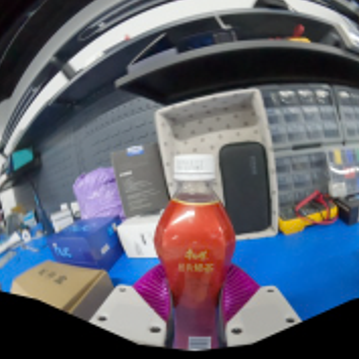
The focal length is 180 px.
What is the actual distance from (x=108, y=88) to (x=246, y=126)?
0.69 metres

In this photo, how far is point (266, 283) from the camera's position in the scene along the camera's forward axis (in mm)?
232

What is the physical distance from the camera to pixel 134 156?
19.15 inches

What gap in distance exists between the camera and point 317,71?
358mm

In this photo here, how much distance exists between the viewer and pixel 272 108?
40.3 centimetres

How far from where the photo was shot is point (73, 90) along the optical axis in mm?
646

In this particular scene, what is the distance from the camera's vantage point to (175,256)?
9.1 centimetres

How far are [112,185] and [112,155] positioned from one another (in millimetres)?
104

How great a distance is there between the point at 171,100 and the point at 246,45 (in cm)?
40.1

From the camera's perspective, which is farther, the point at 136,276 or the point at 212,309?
the point at 136,276

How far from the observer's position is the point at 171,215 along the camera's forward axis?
0.316ft

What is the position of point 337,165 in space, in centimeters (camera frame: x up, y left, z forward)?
(4.6, -41.5, 32.5)

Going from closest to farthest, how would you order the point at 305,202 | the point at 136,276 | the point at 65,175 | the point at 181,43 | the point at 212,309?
the point at 212,309, the point at 136,276, the point at 305,202, the point at 181,43, the point at 65,175

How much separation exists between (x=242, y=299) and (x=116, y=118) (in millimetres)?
824

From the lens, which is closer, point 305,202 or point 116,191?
point 305,202

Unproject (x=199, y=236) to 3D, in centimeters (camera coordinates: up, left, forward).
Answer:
(-2.9, -1.0, 8.8)

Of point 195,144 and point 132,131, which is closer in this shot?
point 195,144

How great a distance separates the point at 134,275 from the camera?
353mm

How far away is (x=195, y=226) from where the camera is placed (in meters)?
0.09

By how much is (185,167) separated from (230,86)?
0.59 meters

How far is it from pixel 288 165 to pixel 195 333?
45.9 centimetres

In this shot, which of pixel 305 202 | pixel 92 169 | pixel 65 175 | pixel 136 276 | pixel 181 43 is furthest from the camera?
pixel 65 175

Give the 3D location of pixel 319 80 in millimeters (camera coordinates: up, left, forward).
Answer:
(398, -517, 423)
